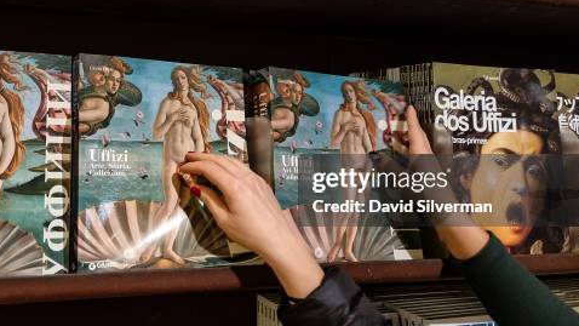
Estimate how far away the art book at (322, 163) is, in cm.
108.7
